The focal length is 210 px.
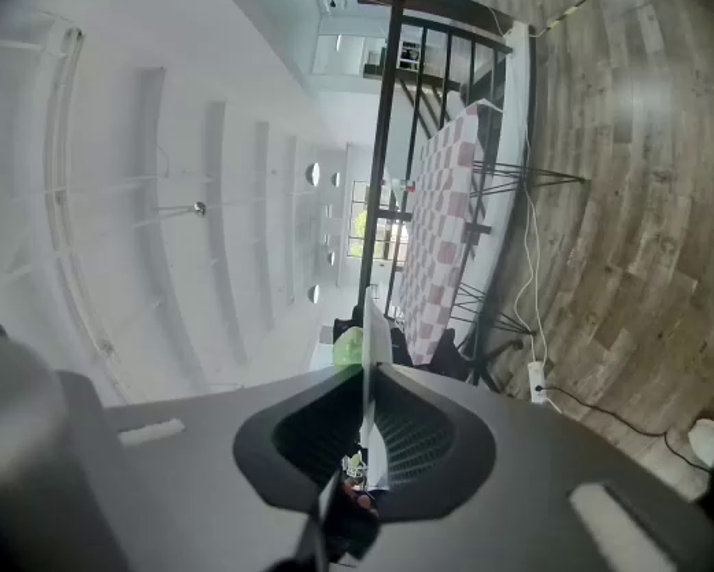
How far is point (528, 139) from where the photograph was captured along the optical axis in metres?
0.961

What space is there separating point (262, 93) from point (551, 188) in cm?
415.2

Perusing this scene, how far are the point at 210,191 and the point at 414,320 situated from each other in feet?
13.712

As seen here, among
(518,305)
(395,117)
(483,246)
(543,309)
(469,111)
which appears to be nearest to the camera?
(469,111)

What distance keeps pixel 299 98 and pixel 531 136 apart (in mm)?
3630

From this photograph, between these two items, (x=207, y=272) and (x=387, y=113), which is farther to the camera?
(x=207, y=272)

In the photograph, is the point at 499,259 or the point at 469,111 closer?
the point at 469,111

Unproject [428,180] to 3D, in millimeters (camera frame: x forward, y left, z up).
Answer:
(975, -371, 555)

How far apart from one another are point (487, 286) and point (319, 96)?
4207 millimetres

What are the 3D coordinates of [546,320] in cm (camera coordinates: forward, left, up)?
(95.3, -110.9, -22.6)

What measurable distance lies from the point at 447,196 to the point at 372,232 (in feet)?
2.589

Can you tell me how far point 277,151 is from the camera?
15.617 ft

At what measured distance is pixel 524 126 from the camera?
0.945m

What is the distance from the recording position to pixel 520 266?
1196mm

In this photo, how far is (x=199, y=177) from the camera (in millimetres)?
2897

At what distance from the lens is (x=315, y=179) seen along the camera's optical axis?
4.394 meters

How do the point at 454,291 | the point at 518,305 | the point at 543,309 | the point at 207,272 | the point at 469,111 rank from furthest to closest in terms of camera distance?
the point at 207,272 > the point at 518,305 > the point at 543,309 > the point at 454,291 > the point at 469,111

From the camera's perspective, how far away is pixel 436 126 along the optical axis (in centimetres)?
224.9

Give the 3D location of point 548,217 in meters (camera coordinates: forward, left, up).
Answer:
(0.923, -1.157, 0.400)

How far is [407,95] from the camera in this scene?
2.140 metres

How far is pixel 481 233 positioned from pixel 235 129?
184.95 inches

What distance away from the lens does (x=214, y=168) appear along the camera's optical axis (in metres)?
3.122

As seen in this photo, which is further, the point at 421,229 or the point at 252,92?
the point at 252,92
